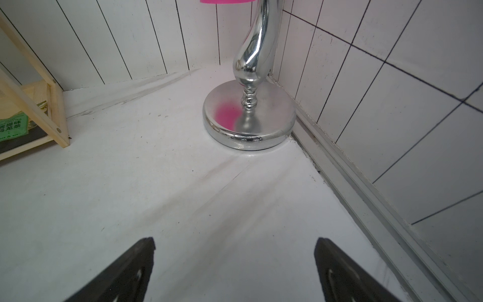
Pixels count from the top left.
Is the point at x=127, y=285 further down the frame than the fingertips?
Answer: yes
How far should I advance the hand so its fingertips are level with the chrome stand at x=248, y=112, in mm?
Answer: 199
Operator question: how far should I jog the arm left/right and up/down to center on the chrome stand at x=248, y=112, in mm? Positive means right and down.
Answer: 19, -20
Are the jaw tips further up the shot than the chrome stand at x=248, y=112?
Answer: no
